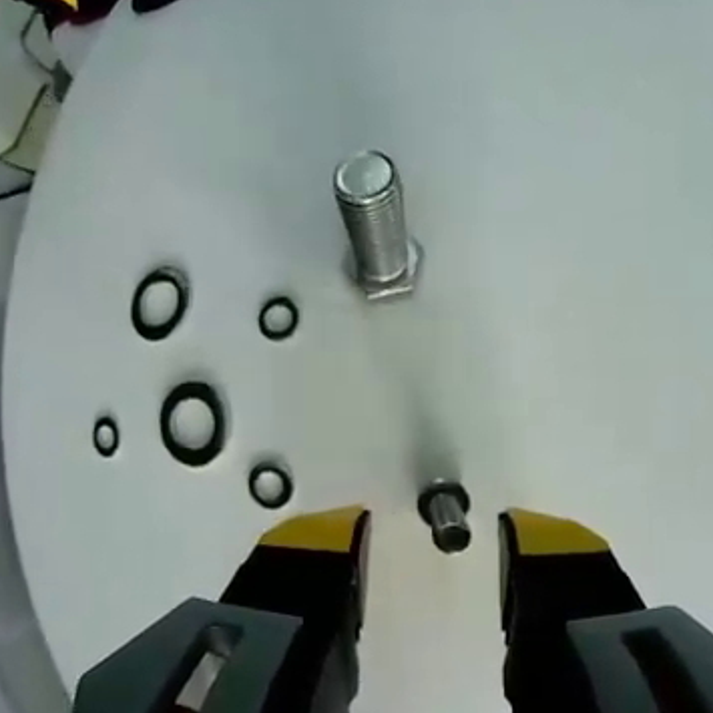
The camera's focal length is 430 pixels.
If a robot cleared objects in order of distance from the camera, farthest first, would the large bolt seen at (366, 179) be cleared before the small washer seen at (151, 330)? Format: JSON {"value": "no"}
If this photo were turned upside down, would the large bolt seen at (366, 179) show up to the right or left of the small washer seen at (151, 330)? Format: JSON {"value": "left"}
